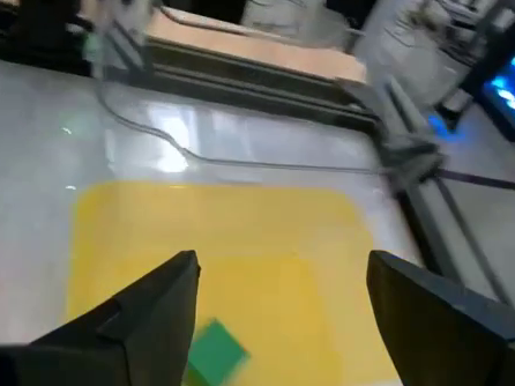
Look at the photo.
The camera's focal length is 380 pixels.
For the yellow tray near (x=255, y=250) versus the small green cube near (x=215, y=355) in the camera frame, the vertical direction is up.
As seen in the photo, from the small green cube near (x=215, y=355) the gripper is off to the right.
